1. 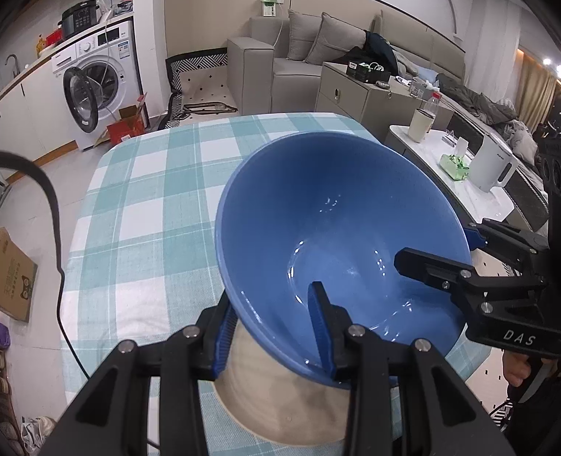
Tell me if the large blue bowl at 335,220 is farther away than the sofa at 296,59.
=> no
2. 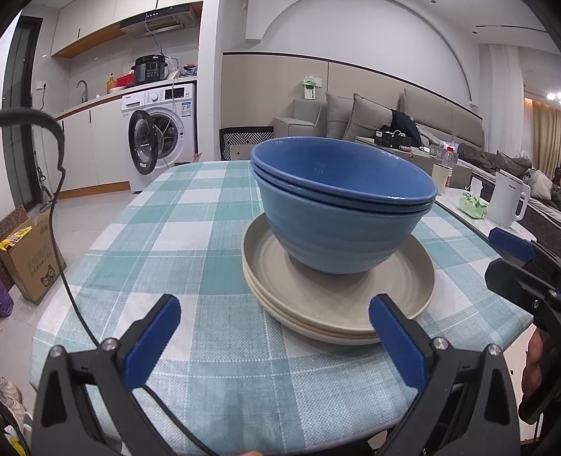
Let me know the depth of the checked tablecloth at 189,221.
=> approx. 32.4 centimeters
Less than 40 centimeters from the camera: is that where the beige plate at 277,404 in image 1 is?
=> yes
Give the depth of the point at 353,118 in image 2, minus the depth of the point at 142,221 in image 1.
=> 137.3 centimeters
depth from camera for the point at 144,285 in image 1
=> approx. 24.5 centimeters
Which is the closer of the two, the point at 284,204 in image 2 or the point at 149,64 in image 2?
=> the point at 284,204 in image 2
